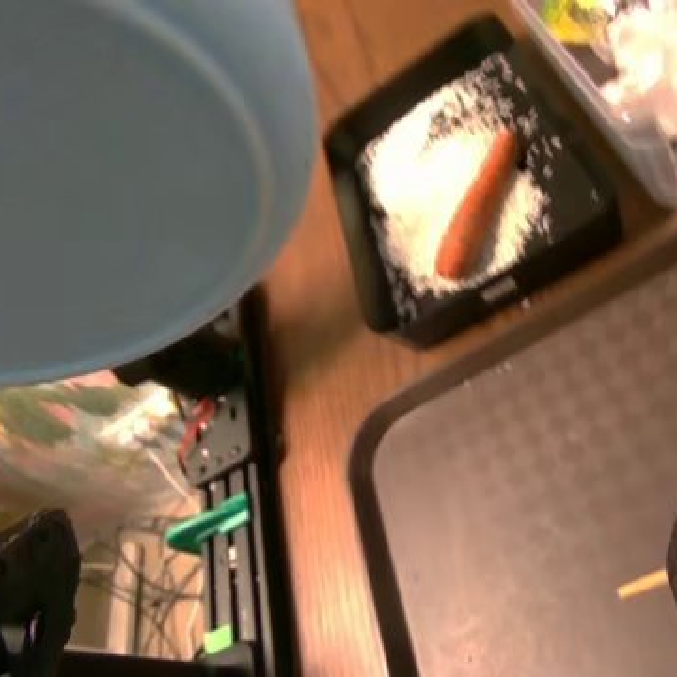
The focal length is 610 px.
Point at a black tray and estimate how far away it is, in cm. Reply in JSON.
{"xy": [583, 232], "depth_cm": 36.8}
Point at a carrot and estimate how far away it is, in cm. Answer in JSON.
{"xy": [480, 205], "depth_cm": 44.1}
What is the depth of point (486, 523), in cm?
35.1
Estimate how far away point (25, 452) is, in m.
1.515
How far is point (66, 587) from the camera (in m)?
0.093
